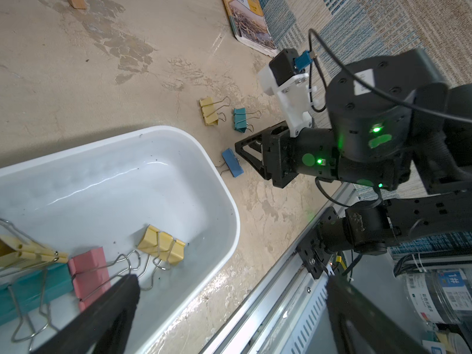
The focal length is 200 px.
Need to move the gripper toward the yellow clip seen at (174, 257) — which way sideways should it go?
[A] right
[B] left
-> B
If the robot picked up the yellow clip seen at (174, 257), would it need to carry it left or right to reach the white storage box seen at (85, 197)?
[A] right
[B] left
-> B
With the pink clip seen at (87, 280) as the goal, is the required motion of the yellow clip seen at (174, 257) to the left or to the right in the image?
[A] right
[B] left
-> B
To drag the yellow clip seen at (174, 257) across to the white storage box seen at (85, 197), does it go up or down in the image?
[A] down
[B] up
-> B
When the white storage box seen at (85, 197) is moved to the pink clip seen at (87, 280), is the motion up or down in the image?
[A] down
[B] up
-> A
